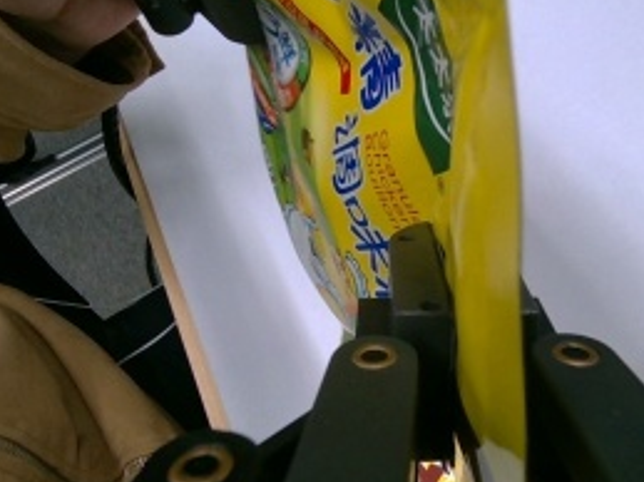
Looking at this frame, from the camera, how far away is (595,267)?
28.2cm

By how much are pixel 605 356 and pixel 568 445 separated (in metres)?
0.01

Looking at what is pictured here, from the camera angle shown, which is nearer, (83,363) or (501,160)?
(501,160)

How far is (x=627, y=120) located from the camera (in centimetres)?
31.6

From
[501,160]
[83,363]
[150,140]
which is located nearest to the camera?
[501,160]

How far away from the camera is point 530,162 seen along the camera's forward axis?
32.3 centimetres

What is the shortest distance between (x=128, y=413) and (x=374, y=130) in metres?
0.30

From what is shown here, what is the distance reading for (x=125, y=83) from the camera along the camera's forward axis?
1.053ft

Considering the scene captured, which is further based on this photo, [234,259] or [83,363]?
[83,363]

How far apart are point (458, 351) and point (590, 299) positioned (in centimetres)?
23.4

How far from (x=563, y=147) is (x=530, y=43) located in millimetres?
95

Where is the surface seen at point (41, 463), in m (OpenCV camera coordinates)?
(-0.156, 0.125, 0.328)

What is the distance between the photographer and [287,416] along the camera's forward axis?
30.0 centimetres

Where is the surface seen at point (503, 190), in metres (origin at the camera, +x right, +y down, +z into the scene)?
(0.022, -0.006, 0.063)

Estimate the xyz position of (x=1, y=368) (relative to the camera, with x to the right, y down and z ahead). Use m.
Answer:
(-0.193, 0.078, 0.358)

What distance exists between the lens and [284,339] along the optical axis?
1.053 feet

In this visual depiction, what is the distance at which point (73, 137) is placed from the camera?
151.7cm

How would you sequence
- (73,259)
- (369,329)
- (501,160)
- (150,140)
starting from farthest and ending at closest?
(73,259) → (150,140) → (369,329) → (501,160)

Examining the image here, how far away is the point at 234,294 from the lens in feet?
1.13

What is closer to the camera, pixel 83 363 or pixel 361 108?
pixel 361 108

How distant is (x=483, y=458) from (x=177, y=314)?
305mm

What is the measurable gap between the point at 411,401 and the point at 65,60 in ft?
0.97

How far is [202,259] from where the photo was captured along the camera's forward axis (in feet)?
1.20
